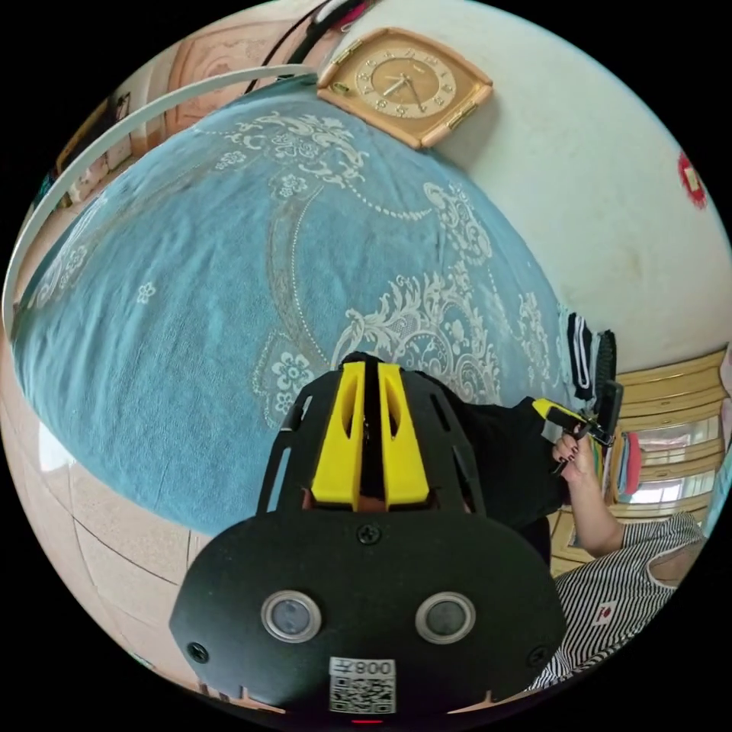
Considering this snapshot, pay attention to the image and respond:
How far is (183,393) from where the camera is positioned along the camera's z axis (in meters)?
0.20

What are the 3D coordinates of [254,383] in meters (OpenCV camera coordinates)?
(-0.146, 0.012, 0.248)

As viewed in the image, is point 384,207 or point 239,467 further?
point 384,207

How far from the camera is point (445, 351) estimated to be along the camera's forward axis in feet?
1.41

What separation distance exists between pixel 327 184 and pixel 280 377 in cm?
41.2

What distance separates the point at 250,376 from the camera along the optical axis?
0.25 meters

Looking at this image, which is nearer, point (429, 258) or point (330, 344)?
point (330, 344)

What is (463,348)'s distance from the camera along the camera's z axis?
462 mm

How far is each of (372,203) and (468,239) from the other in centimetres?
35.0

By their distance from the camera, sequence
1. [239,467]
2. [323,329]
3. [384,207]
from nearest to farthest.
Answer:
[239,467] → [323,329] → [384,207]

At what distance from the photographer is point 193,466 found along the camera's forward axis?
194mm

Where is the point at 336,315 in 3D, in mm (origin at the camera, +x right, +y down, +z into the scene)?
(-51, -90, 319)

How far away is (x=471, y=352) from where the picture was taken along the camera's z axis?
1.565 ft

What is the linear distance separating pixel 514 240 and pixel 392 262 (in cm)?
86.4

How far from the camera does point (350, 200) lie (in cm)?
36.3

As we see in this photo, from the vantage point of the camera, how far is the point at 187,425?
0.20 meters

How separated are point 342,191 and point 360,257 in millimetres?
180

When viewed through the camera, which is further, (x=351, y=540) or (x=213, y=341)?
(x=213, y=341)

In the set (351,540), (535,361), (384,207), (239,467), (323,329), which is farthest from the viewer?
(535,361)

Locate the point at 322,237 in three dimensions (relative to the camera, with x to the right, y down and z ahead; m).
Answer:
(-0.083, -0.236, 0.322)

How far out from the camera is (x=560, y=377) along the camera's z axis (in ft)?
2.90

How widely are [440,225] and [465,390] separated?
0.45 m

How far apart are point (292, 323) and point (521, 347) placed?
0.72 m
